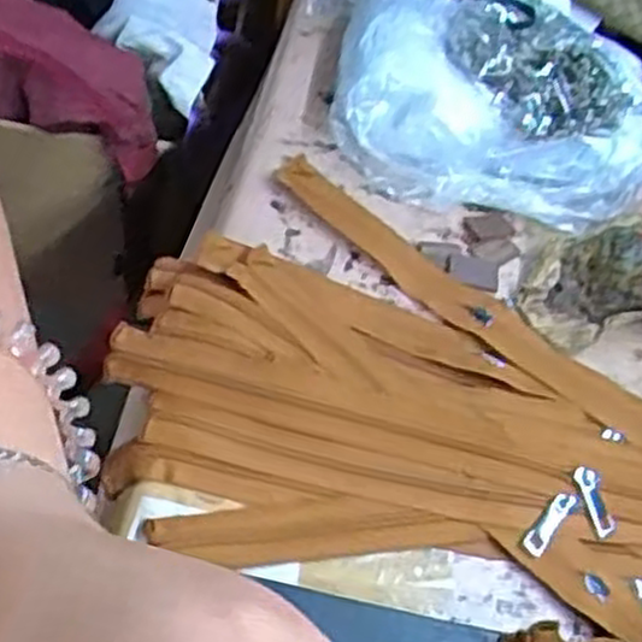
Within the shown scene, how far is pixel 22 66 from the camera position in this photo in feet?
2.124

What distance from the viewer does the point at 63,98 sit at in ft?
2.156

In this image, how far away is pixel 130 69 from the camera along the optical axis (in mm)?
688

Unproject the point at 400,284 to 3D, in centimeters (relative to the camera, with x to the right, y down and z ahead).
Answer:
(4.5, -2.1, 53.1)

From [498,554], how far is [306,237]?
0.675 feet

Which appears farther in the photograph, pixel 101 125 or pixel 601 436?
pixel 101 125

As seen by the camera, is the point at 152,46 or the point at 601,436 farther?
the point at 152,46

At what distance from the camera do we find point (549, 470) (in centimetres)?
46.3

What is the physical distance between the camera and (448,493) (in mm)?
451

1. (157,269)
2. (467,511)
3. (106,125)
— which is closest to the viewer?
(467,511)

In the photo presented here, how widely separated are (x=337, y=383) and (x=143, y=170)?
312 millimetres

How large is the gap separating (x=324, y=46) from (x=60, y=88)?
0.191 metres

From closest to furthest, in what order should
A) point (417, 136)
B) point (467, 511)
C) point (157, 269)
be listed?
1. point (467, 511)
2. point (157, 269)
3. point (417, 136)

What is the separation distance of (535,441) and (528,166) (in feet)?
0.617

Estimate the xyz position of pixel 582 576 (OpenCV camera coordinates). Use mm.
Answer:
(123, 120, 439)

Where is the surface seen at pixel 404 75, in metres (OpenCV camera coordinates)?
(0.050, -0.150, 0.566)

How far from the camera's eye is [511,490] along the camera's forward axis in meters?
0.454

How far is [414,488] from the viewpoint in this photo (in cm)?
44.8

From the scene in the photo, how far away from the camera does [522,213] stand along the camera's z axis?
58.3 centimetres

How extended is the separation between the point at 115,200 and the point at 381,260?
283 mm

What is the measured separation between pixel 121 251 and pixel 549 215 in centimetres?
35.3

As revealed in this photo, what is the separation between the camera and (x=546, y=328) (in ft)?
1.762
